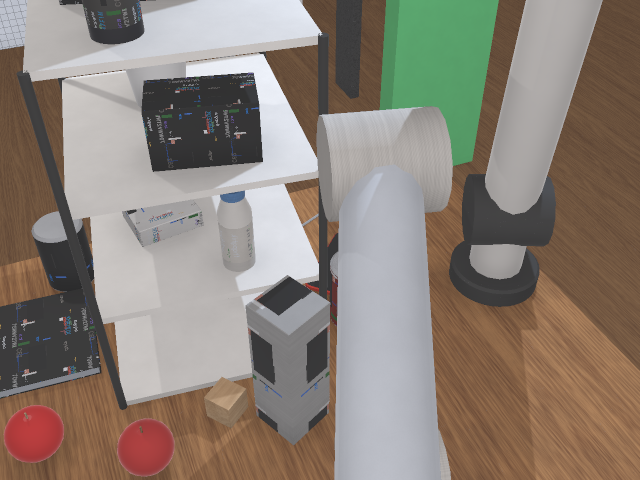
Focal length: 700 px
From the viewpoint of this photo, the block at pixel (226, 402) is 0.898 m away.
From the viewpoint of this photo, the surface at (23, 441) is 0.838 m away.
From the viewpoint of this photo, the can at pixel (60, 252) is 1.049 m away.
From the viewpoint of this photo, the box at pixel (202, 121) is 0.754 m away.
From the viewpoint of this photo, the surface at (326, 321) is 0.811 m away.
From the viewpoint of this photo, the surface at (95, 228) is 0.961 m away.
